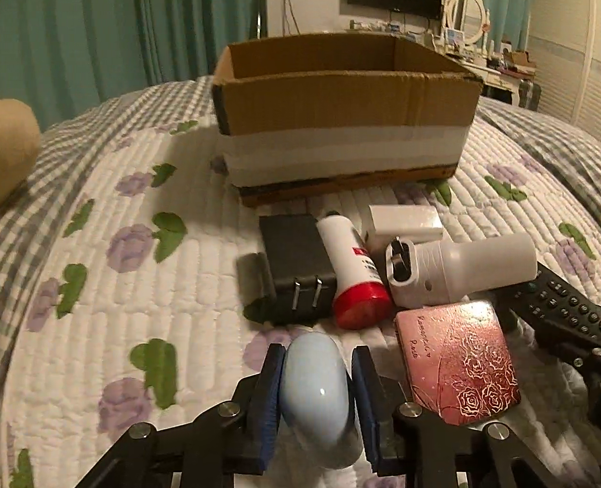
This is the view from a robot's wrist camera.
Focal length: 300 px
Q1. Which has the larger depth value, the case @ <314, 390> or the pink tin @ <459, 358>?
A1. The pink tin

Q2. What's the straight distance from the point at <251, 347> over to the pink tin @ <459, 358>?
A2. 117 millimetres

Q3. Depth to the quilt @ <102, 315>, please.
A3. 158 millimetres

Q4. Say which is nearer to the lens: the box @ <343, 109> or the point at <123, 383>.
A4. The point at <123, 383>

